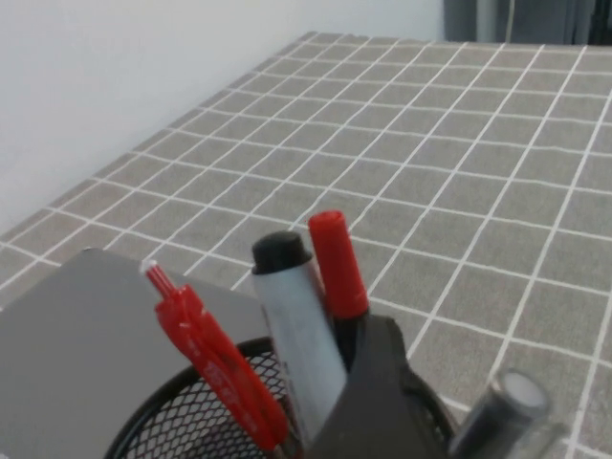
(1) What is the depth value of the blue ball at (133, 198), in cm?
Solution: Can't see any blue ball.
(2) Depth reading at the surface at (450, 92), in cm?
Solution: 52.1 cm.
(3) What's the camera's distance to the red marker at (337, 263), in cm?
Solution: 13.7 cm.
